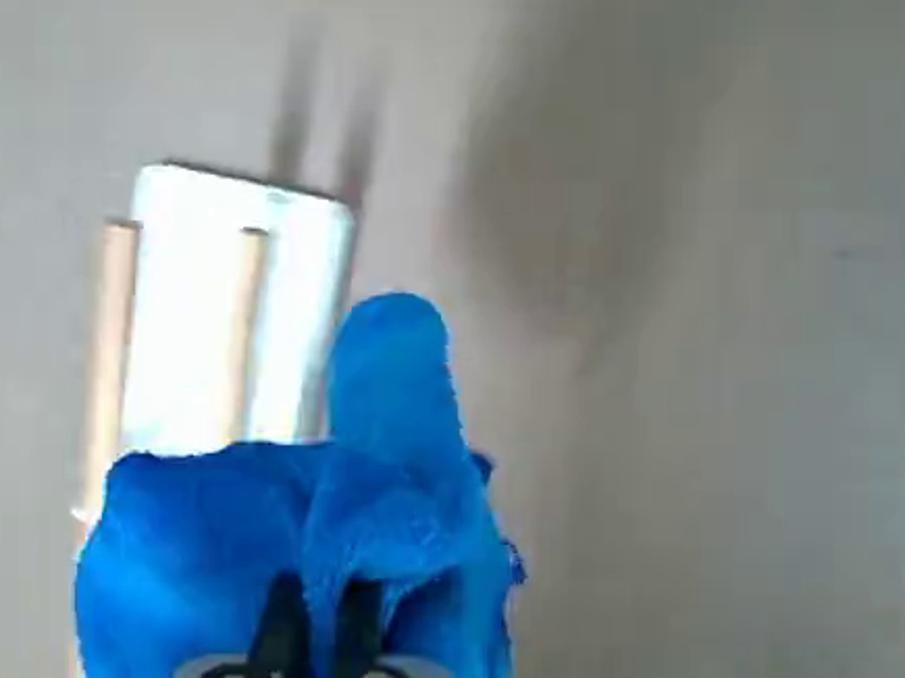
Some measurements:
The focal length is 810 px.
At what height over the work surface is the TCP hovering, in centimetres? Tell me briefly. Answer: The tool tip's height over the work surface is 27.0 centimeters.
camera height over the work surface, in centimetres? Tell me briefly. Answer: The lens's height over the work surface is 39.9 centimeters.
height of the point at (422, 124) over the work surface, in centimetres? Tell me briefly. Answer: The point at (422, 124) is 0.0 centimeters above the work surface.
